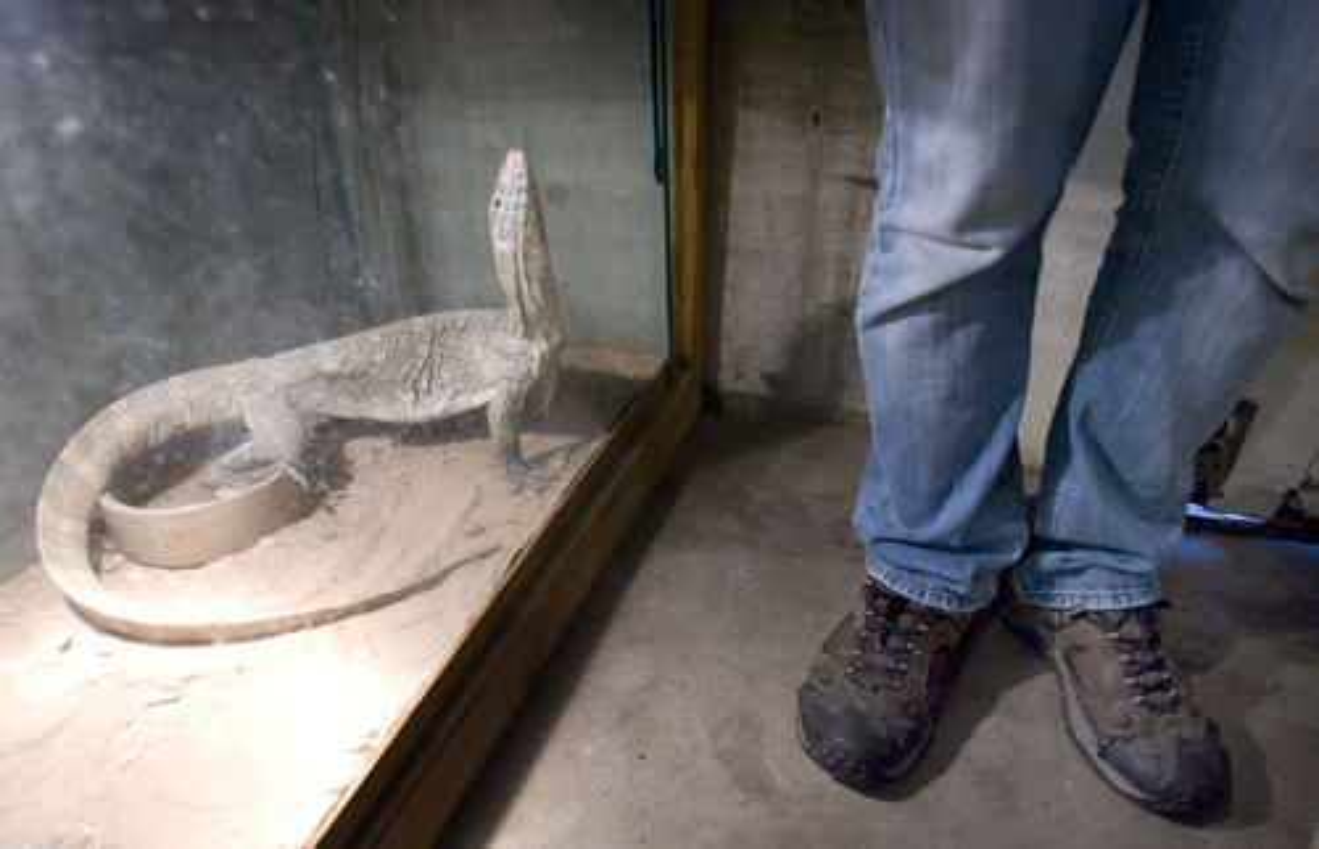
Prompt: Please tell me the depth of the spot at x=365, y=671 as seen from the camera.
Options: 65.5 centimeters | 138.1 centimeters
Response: 65.5 centimeters

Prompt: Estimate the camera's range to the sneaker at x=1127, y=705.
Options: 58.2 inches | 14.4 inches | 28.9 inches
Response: 28.9 inches

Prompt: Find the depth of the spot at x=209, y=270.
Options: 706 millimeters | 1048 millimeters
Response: 706 millimeters

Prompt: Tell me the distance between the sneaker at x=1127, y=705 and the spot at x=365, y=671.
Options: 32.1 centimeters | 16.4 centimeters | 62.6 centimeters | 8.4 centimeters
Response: 62.6 centimeters

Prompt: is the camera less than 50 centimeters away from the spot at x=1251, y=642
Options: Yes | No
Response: No

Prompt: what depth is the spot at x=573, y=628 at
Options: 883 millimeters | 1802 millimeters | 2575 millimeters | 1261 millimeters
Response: 883 millimeters

